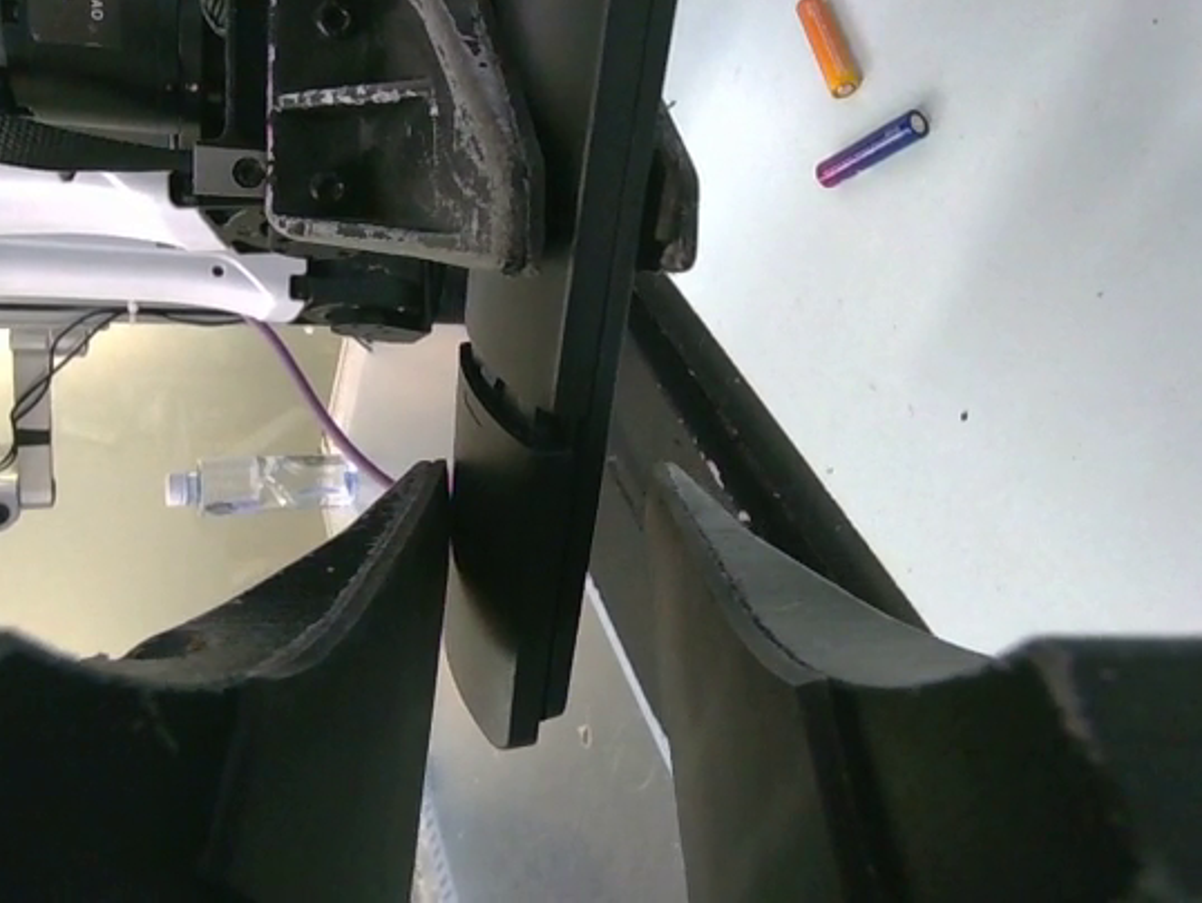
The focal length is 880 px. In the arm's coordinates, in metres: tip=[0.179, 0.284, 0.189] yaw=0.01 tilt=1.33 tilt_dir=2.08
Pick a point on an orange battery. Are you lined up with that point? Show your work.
Orange battery: at (821, 25)
Going straight down, the gripper lands at: (1138, 472)
Gap right in the image ≈ -0.088 m
Gap up in the image ≈ 0.165 m
Image right, in the arm's axes = (cos(yaw), sin(yaw)) = (cos(0.01), sin(0.01)) = (1.000, 0.010)
Image up, in the arm's axes = (-sin(yaw), cos(yaw)) = (-0.010, 1.000)
Move = gap right × image right + gap up × image up = -0.088 × (1.000, 0.010) + 0.165 × (-0.010, 1.000) = (-0.090, 0.164) m
Target = tip + move = (0.179, 0.284) + (-0.090, 0.164) = (0.089, 0.448) m
Distance to move = √((-0.090)² + 0.164²) = 0.187 m
Lined up (within 0.02 m)? 0.187 ≥ 0.02, so no
